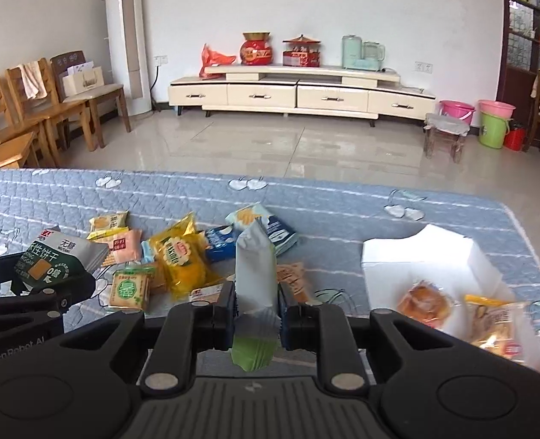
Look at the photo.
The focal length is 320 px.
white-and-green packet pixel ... (255, 284)
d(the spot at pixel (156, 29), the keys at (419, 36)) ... Keys not visible.
